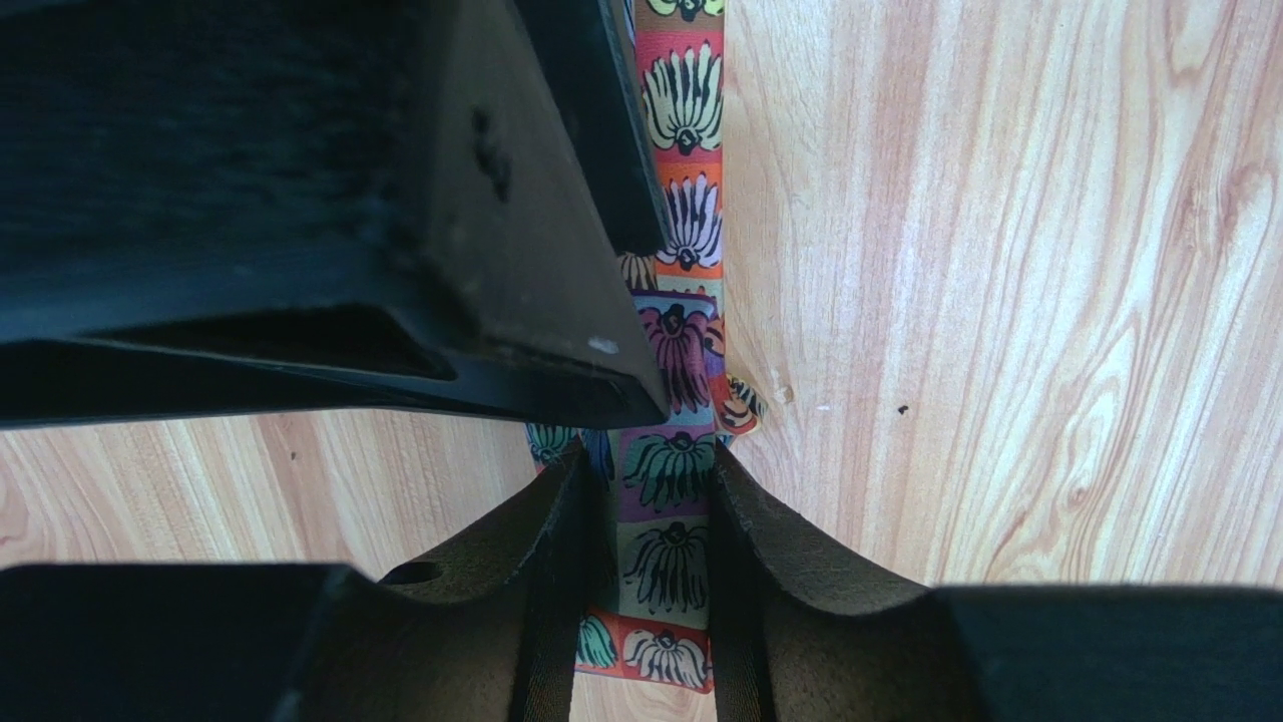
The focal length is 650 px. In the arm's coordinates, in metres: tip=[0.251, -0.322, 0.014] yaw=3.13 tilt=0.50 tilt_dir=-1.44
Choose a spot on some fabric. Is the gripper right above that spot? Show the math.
Fabric: pixel (644, 628)
Where the gripper would land: (647, 450)
Error right in the image: about 0.002 m
Error up in the image: about -0.025 m
Image right, in the arm's axes = (cos(yaw), sin(yaw)) = (cos(3.13), sin(3.13)) = (-1.000, 0.012)
Image up, in the arm's axes = (-sin(yaw), cos(yaw)) = (-0.012, -1.000)
Move = error right * image right + error up * image up = 0.002 * (-1.000, 0.012) + (-0.025) * (-0.012, -1.000) = (-0.002, 0.025) m
Goal = tip + move = (0.251, -0.322) + (-0.002, 0.025) = (0.249, -0.297) m
Length of the move = sqrt((-0.002)^2 + 0.025^2) = 0.025 m
Lined up (within 0.02 m)? 0.025 >= 0.02, so no
